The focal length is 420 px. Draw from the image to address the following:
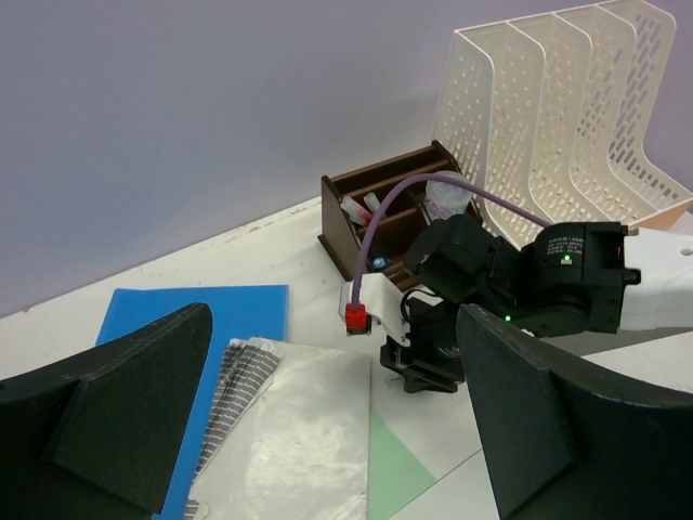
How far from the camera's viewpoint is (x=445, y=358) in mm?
413

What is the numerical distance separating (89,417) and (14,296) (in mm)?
607

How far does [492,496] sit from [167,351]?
44.9 cm

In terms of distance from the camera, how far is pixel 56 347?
0.536 m

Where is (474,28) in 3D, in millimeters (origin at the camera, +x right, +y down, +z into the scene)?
(160, -301, 534)

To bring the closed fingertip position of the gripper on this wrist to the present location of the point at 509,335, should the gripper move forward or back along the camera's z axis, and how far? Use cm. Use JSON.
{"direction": "back", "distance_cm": 4.0}

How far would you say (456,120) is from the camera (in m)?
0.580

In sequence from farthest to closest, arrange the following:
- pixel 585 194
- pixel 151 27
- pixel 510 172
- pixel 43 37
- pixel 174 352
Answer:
pixel 585 194
pixel 510 172
pixel 151 27
pixel 43 37
pixel 174 352

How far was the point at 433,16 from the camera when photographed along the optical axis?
1.948 feet

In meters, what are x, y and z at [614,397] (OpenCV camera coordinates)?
(0.042, 0.021, 0.067)

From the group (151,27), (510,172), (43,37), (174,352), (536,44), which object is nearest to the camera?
(174,352)

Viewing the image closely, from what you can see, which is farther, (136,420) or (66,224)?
(66,224)

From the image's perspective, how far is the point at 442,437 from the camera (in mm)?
486

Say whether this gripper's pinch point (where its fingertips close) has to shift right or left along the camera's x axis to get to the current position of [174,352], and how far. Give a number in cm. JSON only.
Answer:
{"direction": "left", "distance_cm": 4.4}

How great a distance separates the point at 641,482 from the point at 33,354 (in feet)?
2.131

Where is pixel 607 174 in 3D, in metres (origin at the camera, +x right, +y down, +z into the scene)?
(0.409, -0.143, 0.663)

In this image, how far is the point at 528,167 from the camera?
596 millimetres

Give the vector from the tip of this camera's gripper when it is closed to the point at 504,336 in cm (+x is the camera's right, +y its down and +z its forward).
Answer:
(4.6, 0.2, -4.1)

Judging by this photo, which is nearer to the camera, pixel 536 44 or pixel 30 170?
pixel 30 170

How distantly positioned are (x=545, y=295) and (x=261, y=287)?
0.379 m

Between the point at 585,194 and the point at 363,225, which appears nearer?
the point at 363,225

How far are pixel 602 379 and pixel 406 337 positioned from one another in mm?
341

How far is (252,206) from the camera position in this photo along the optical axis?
2.169ft

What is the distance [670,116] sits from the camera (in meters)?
0.738

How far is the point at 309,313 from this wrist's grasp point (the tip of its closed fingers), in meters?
0.436

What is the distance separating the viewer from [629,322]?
302 mm

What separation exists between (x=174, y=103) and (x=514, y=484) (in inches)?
20.36
